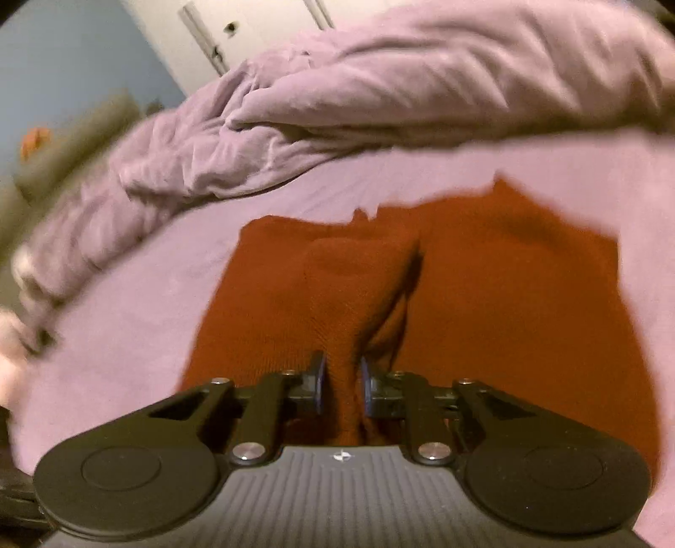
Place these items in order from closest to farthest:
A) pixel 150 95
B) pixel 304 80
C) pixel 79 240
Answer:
1. pixel 304 80
2. pixel 79 240
3. pixel 150 95

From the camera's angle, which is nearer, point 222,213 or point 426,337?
point 426,337

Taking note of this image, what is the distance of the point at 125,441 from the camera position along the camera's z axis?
0.048 meters

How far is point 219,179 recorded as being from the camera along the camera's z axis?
50.9 centimetres

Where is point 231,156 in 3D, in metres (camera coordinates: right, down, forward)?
(-0.188, -0.214, 0.481)

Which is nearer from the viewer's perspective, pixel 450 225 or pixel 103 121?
pixel 450 225

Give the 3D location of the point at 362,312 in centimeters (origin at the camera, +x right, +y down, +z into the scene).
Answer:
(1.0, 1.5, 15.1)

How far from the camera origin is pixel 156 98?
1691 millimetres

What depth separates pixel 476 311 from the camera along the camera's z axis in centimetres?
14.9

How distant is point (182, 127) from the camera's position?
0.734m

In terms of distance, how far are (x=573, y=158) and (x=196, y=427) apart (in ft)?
1.153

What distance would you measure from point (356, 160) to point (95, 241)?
2.178ft

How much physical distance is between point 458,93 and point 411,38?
112mm

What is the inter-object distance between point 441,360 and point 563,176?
0.733 ft

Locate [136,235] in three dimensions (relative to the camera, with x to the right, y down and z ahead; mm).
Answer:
(-490, -112, 622)

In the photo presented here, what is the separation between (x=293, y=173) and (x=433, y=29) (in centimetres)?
29.5

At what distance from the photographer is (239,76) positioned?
67.8 centimetres

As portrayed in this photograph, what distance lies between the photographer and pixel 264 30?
58.63 inches

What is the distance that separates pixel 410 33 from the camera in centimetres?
30.7

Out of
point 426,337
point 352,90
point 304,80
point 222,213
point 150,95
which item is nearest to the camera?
point 426,337

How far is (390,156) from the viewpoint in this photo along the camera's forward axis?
372 millimetres

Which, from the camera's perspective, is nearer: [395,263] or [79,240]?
[395,263]

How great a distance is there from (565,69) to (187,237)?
603mm
